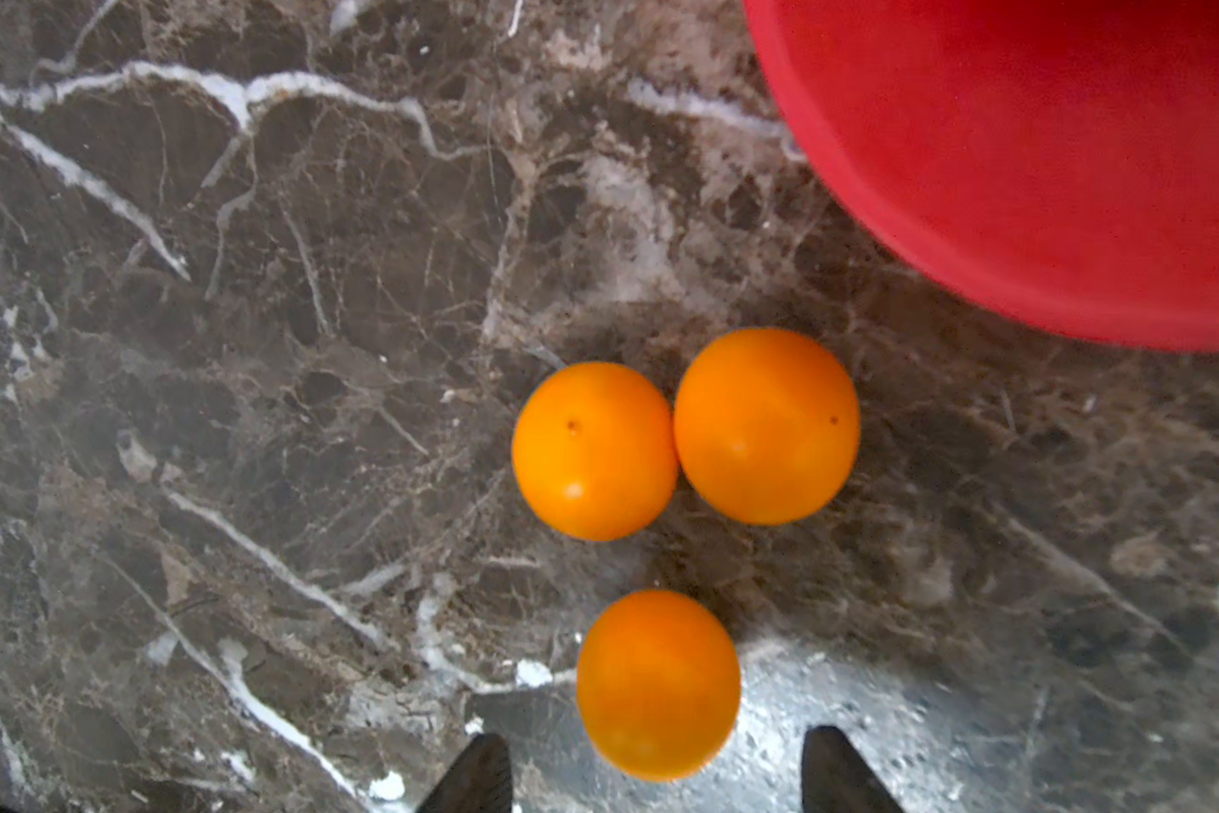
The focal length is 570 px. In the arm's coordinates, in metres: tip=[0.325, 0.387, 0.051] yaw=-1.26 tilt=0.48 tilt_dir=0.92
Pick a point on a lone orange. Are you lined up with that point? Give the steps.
Lone orange: at (657, 685)
Going straight down, the gripper lands at: (671, 736)
Error right in the image ≈ -0.004 m
Error up in the image ≈ 0.008 m
Image right, in the arm's axes = (cos(yaw), sin(yaw)) = (cos(-1.26), sin(-1.26)) = (0.306, -0.952)
Image up, in the arm's axes = (-sin(yaw), cos(yaw)) = (0.952, 0.306)
Move = error right × image right + error up × image up = -0.004 × (0.306, -0.952) + 0.008 × (0.952, 0.306) = (0.006, 0.006) m
New position = tip + move = (0.325, 0.387) + (0.006, 0.006) = (0.331, 0.393) m
Distance to move = √(0.006² + 0.006²) = 0.008 m
Lined up (within 0.02 m)? 0.008 < 0.02, so yes
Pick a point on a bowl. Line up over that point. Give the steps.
Bowl: at (1123, 193)
Going straight down, the gripper lands at: (671, 736)
Error right in the image ≈ 0.058 m
Error up in the image ≈ 0.080 m
Image right, in the arm's axes = (cos(yaw), sin(yaw)) = (cos(-1.26), sin(-1.26)) = (0.306, -0.952)
Image up, in the arm's axes = (-sin(yaw), cos(yaw)) = (0.952, 0.306)
Move = error right × image right + error up × image up = 0.058 × (0.306, -0.952) + 0.080 × (0.952, 0.306) = (0.094, -0.031) m
New position = tip + move = (0.325, 0.387) + (0.094, -0.031) = (0.419, 0.356) m
Distance to move = √(0.094² + (-0.031)²) = 0.099 m
Already lined up (within 0.02 m)? 0.099 ≥ 0.02, so no
